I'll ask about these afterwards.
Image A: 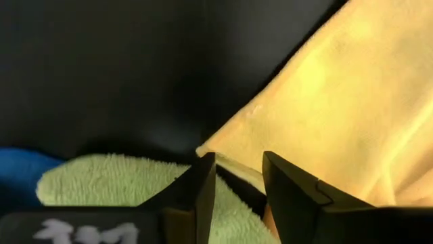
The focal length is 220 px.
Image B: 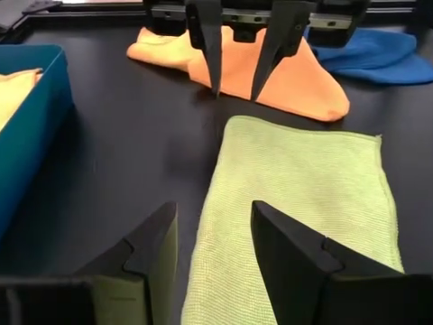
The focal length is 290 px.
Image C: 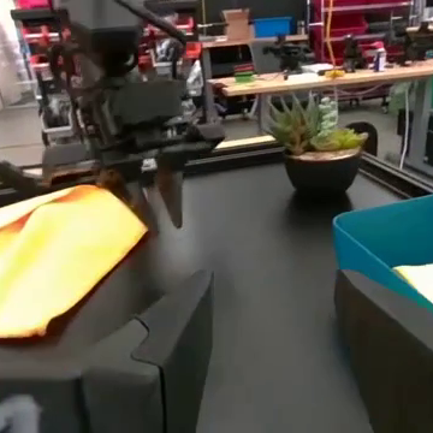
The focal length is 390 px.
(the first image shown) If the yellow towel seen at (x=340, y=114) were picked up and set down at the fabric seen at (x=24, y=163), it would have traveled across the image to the left.
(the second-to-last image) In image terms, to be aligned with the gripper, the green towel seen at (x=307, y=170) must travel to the left.
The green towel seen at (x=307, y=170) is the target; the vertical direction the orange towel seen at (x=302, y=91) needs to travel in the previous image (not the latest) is down.
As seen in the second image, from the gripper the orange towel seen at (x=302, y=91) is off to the right.
